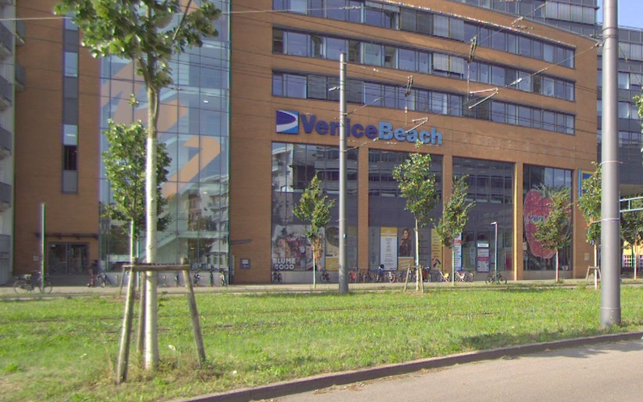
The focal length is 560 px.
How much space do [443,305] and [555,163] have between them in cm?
4156

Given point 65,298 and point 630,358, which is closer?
point 630,358

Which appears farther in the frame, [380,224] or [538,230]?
[380,224]

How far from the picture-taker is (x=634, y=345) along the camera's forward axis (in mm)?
7946

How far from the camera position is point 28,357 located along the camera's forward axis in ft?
26.2

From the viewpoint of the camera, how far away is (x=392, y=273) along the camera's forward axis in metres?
45.7

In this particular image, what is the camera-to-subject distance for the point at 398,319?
11903 millimetres

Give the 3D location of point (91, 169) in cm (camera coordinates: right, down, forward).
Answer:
(-1572, -198, 4240)

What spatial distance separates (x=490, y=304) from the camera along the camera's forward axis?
16670mm

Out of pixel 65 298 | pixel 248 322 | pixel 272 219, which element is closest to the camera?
pixel 248 322

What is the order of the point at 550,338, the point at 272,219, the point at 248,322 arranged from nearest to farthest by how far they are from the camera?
the point at 550,338, the point at 248,322, the point at 272,219

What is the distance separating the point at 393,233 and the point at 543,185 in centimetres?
1667

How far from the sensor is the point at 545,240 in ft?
139

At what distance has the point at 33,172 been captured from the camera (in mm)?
41955

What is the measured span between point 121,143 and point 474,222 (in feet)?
113

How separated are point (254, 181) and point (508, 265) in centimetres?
2359

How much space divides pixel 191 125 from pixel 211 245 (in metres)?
9.27

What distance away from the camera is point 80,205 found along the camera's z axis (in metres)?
42.1

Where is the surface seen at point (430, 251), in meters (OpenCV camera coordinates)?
(9.32, 4.07, 46.89)

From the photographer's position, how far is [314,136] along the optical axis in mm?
44968

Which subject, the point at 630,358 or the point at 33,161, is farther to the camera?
the point at 33,161

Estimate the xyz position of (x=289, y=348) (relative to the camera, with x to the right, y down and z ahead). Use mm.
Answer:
(-424, 1925, 7683)

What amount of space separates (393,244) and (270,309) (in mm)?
31763
